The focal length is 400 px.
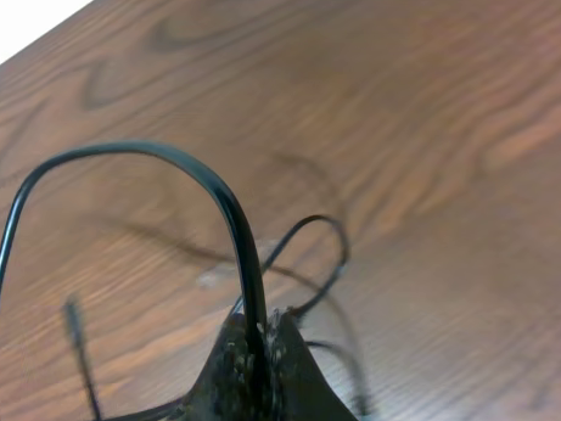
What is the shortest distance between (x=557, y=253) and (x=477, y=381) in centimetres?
12.3

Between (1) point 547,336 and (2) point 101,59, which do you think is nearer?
(1) point 547,336

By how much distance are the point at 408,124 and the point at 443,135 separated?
0.101ft

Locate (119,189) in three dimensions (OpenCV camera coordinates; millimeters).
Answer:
(-155, -21, 371)

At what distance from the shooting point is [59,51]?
389mm

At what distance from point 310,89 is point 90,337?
0.31 meters

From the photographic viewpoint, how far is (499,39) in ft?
1.16

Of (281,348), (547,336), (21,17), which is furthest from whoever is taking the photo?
(21,17)

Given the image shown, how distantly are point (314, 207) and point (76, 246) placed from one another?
0.762ft

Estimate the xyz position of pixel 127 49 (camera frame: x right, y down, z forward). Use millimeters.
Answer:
(-153, -161, 383)

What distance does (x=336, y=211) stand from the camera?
0.35 meters

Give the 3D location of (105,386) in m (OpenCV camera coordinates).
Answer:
(-0.164, 0.165, 0.356)

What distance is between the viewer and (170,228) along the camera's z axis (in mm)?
363

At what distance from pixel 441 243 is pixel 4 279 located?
0.41 metres

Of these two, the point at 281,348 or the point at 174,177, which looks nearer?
the point at 281,348

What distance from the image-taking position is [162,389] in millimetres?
351

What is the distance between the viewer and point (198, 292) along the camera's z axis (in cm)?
35.6

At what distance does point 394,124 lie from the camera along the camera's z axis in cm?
35.6

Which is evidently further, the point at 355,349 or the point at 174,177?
the point at 174,177

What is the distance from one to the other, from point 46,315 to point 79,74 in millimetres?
242

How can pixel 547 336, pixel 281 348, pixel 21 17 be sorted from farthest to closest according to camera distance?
pixel 21 17
pixel 547 336
pixel 281 348

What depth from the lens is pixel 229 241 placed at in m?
0.36

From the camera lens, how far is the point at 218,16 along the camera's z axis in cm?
37.8
